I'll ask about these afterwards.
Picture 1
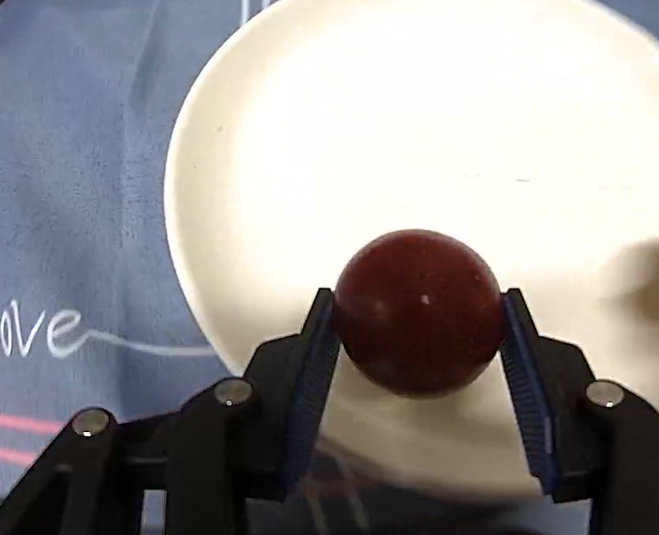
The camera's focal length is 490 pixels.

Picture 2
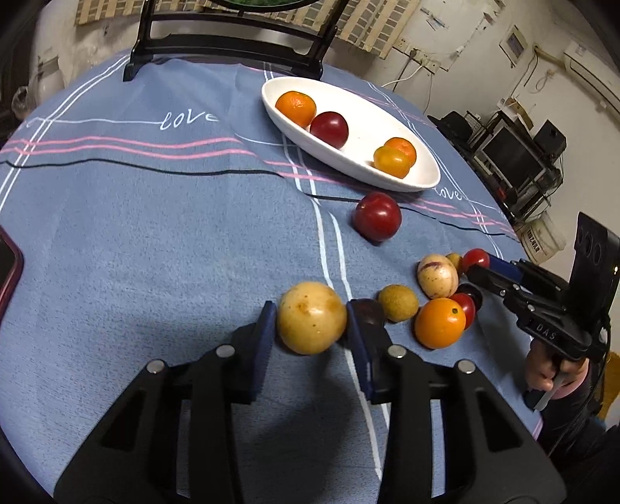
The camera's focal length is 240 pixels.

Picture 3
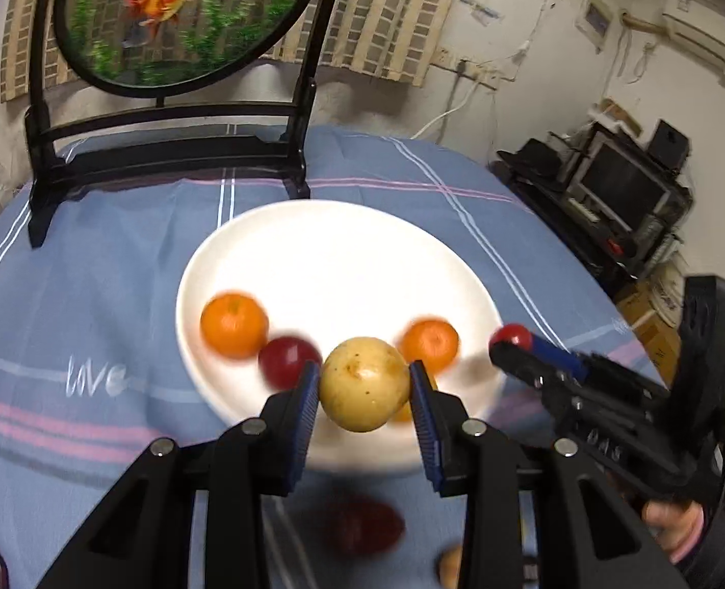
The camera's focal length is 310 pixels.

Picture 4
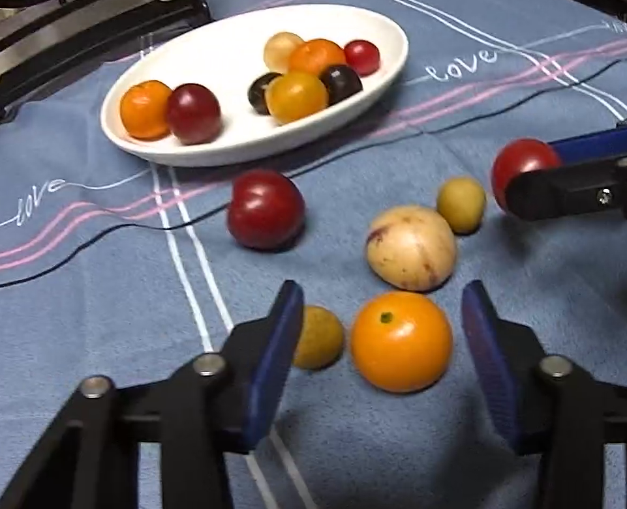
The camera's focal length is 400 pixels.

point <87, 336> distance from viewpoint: 7.3 inches
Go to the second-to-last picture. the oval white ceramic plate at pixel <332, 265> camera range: 11.1 inches
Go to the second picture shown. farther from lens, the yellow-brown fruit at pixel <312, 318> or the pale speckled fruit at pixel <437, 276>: the pale speckled fruit
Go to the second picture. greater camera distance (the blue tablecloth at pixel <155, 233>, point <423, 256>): point <423, 256>
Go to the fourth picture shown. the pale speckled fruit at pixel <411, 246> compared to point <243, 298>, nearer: the pale speckled fruit at pixel <411, 246>
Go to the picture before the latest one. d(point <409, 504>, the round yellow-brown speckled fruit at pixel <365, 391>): 4.7 inches
